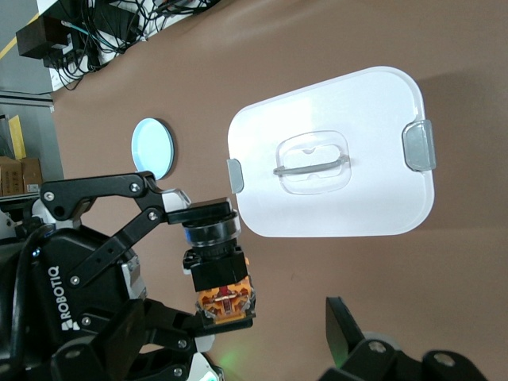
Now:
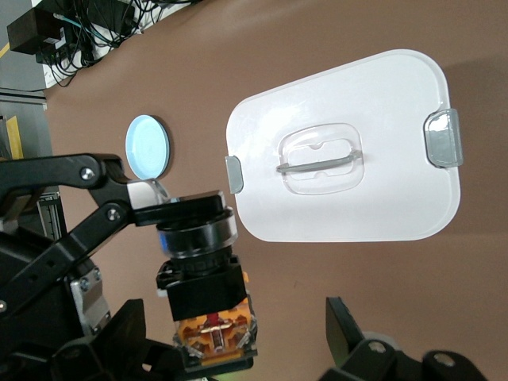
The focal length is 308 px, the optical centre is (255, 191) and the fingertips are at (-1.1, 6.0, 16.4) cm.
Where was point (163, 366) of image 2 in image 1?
[186, 326]
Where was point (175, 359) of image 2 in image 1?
[196, 321]
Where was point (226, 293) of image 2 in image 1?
[233, 272]
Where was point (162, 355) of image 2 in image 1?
[185, 320]
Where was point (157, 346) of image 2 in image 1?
[181, 314]
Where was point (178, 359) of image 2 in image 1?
[199, 319]
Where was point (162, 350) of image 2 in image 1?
[185, 316]
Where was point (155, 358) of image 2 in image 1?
[180, 321]
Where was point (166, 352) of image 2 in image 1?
[188, 317]
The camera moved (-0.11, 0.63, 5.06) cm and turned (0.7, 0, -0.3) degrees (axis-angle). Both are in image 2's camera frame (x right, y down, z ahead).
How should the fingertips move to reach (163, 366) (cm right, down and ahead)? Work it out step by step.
Match in image 1: (186, 326)
Lens distortion: small
Without the rotation = (186, 326) rotated by (-0.7, 0, 0.3) degrees = (185, 330)
Disparity in y = 330 - 366 = -36 px
Pixels from centre = 330 - 191 = 139 px
Depth = (focal length * move down - pixels from centre * move ahead) / disparity = (308 * 0.63 - 139 * 5.06) / (-36) = (194.04 - 703.34) / (-36) = -509.3 / (-36) = 14.1 cm
Right of the camera = (x - centre x) * depth / focal length = (163 - 255) * 14.1 / 308 = -4.2 cm
Down from the camera = (y - centre y) * depth / focal length = (366 - 191) * 14.1 / 308 = 8.0 cm
From the fingertips = (right, down, depth) - fingertips = (-4.2, 8.0, 14.1) - (-1.1, 6.0, 16.4) = (-3.1, 2.0, -2.3) cm
Between the fingers? maybe
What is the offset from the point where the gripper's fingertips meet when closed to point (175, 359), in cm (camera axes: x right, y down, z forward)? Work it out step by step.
Match in image 1: (196, 321)
Lens distortion: small
Without the rotation = (196, 321) rotated by (-0.7, 0, 0.3) degrees = (195, 325)
Disparity in y = 325 - 359 = -34 px
Pixels from centre = 325 - 191 = 134 px
Depth = (focal length * move down - pixels from centre * move ahead) / disparity = (308 * 0.63 - 134 * 5.06) / (-34) = (194.04 - 678.04) / (-34) = -484 / (-34) = 14.2 cm
Right of the camera = (x - centre x) * depth / focal length = (175 - 255) * 14.2 / 308 = -3.7 cm
Down from the camera = (y - centre y) * depth / focal length = (359 - 191) * 14.2 / 308 = 7.7 cm
From the fingertips = (right, down, depth) - fingertips = (-3.7, 7.7, 14.2) - (-1.1, 6.0, 16.4) = (-2.6, 1.7, -2.2) cm
Between the fingers? maybe
